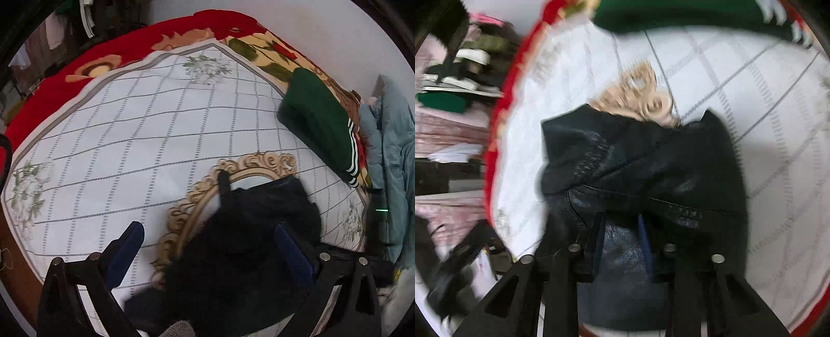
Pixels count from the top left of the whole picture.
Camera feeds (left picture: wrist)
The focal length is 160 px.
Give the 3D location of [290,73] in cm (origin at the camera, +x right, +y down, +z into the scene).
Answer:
(32.3, -40.6, 48.3)

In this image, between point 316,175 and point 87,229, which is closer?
point 87,229

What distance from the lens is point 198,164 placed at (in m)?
0.26

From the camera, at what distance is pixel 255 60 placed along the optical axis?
0.44 meters

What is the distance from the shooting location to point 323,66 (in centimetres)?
63.3

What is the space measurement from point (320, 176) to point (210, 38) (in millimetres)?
576

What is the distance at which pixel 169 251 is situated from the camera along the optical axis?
202 millimetres

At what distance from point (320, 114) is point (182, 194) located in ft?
1.22

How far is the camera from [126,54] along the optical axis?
0.29 metres

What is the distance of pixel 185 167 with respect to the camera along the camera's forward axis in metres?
0.25

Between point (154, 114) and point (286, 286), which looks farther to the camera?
point (154, 114)

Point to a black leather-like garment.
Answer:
(249, 233)

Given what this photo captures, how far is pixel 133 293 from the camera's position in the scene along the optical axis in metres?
0.17

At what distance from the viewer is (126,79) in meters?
0.28

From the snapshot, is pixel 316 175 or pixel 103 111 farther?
pixel 316 175

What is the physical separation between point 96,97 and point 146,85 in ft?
0.38

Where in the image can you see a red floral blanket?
[98,53]

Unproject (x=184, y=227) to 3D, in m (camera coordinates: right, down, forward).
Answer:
(-0.036, 0.074, 0.219)

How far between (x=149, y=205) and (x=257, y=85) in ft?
1.33

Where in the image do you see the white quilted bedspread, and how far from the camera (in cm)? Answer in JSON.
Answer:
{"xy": [142, 134], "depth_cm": 24.7}
